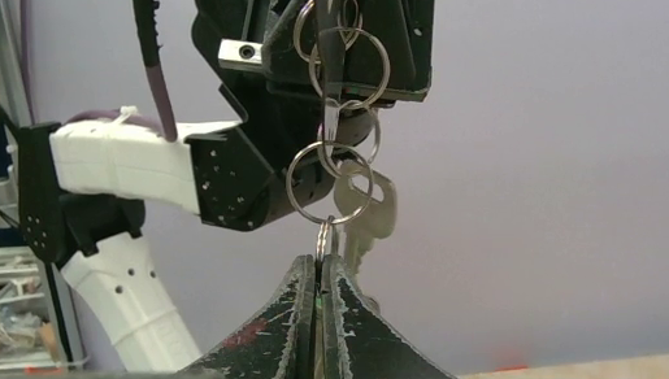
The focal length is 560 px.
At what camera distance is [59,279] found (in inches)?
29.75

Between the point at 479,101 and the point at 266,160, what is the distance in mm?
486

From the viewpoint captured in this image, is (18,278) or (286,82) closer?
(286,82)

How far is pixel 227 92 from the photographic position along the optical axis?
0.320 metres

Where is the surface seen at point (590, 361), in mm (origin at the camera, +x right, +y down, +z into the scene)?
(361, 243, 786)

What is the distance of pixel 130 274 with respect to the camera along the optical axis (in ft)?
1.612

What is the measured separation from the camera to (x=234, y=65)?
0.697 feet

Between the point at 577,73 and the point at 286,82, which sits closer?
the point at 286,82

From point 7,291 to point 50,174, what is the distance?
0.832 m

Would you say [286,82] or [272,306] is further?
[286,82]

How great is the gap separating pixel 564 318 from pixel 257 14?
745 millimetres

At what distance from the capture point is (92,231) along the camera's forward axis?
1.573ft

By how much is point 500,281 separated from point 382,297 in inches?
6.73

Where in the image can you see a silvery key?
[372,213]

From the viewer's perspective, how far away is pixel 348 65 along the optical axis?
18.4 cm

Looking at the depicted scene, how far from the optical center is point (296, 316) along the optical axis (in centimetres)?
10.1

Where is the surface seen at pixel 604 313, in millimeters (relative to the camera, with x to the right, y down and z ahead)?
(399, 183, 823)

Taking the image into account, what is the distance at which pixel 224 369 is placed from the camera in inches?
2.99
